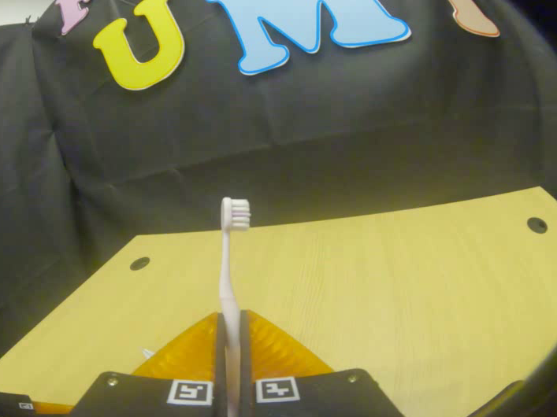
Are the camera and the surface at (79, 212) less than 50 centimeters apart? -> no
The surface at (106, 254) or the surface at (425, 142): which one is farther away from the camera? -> the surface at (106, 254)
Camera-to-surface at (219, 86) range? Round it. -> ~51 centimeters
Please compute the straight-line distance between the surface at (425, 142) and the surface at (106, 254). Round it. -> ~115 centimeters
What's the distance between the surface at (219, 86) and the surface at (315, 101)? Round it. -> ~23 centimeters
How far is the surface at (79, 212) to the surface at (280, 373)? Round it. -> ~111 centimeters
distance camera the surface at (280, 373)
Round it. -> ~8 centimeters
